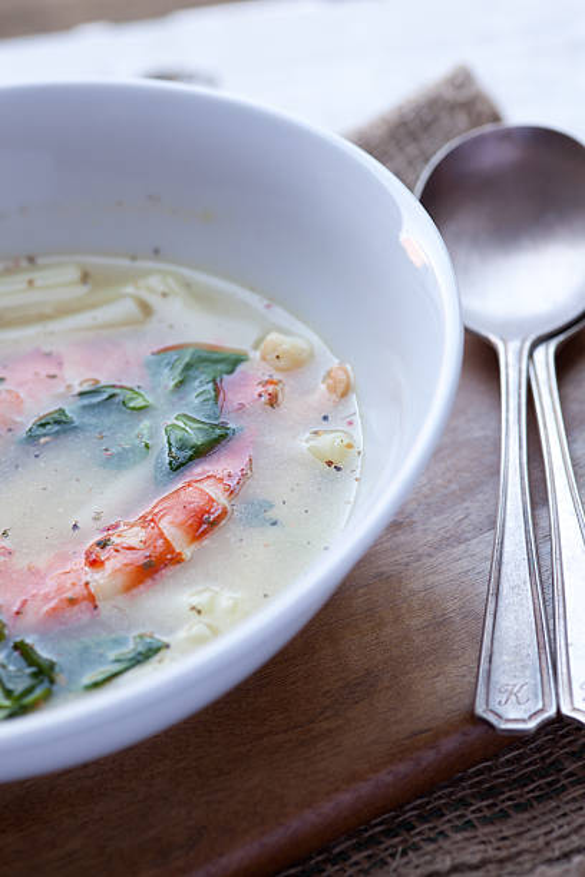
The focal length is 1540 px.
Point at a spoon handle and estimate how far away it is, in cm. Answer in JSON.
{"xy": [514, 579], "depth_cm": 36.1}
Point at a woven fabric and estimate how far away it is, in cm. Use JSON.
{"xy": [426, 123], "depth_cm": 48.5}
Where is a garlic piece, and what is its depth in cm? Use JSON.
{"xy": [284, 351], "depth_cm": 41.7}
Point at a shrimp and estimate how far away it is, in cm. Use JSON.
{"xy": [129, 550], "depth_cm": 37.0}
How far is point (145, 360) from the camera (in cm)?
42.4
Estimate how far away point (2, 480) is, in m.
0.40
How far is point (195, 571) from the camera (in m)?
0.37
